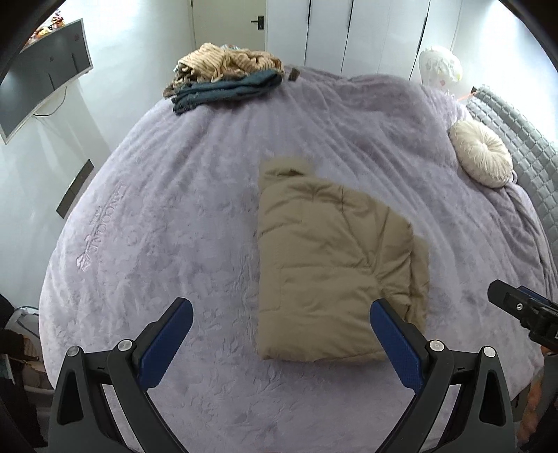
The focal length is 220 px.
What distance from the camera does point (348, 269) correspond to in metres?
0.29

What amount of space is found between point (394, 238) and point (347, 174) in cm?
31.0

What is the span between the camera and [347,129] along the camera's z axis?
2.201 feet

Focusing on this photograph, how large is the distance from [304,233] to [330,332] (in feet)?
0.47

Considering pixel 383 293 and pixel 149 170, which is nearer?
pixel 383 293

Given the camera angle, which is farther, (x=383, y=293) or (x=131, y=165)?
(x=131, y=165)

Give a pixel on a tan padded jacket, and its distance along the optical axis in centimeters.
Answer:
[324, 264], 29.3 centimeters

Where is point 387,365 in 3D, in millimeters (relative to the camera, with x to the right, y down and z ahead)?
(192, 227, 304)

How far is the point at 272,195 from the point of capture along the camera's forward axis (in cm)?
37.5

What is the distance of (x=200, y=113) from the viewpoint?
0.65 meters

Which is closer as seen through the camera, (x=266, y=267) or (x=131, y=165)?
(x=266, y=267)

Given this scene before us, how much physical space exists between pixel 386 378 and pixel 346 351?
15.5cm

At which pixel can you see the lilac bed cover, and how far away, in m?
[174, 216], 0.439 m

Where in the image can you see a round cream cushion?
(481, 159)

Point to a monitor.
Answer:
[38,73]

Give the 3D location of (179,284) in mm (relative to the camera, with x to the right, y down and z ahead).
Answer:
(-193, 87, 369)

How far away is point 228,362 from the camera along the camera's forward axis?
0.30 metres

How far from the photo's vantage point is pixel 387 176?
0.57 meters

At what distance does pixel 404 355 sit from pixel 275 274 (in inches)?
9.50

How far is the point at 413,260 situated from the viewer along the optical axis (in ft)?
1.08

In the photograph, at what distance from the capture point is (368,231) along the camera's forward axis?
0.32 m

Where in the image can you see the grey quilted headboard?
(523, 139)
